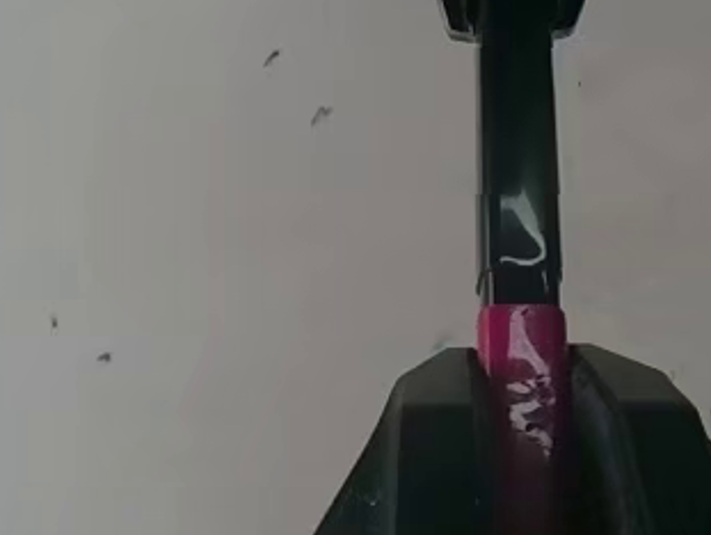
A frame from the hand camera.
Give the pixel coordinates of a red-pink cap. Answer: 522,442
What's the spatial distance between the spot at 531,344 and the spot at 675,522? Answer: 2.9 cm
